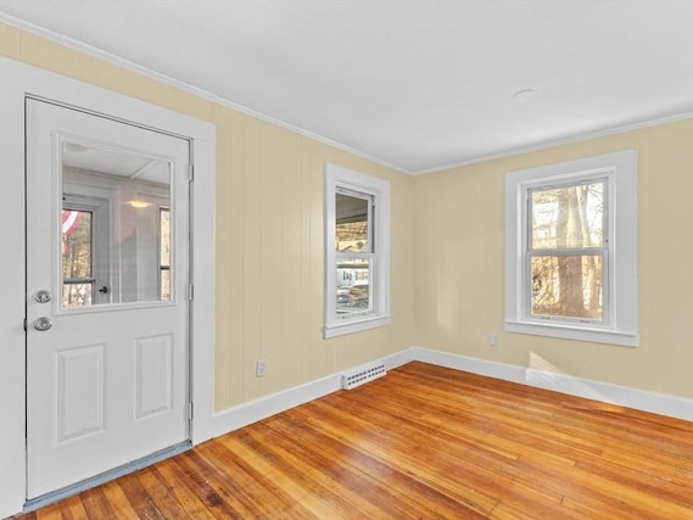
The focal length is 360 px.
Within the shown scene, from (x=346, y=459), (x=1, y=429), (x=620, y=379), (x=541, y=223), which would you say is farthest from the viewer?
(x=541, y=223)

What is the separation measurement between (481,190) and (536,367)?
1897 mm

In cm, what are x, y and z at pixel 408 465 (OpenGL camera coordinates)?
(38, -124, -216)

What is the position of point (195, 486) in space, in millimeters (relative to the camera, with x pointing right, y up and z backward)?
(-821, -1234, -1975)

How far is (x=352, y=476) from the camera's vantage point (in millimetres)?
2062

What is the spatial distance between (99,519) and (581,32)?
11.0 ft

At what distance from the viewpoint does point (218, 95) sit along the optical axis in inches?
99.5

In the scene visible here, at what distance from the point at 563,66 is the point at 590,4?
1.74 ft

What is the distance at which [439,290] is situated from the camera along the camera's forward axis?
4268 mm

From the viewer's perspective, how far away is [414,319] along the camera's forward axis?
450 cm

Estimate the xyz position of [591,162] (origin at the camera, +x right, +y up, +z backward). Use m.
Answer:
(2.19, 0.87, -3.18)

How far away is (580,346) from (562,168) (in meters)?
1.65

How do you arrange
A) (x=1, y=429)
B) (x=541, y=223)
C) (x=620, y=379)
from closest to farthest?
(x=1, y=429) → (x=620, y=379) → (x=541, y=223)

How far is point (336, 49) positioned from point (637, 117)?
2.50 metres

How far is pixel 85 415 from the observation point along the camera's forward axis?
78.7 inches

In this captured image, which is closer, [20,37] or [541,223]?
[20,37]

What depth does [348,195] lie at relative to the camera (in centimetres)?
381

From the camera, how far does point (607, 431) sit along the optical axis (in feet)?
8.44

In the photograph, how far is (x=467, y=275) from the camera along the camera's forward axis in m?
4.01

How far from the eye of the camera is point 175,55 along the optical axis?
6.76 ft

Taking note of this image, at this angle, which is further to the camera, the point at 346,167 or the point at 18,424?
the point at 346,167

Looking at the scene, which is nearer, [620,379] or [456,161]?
[620,379]

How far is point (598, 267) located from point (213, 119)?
3.45 m
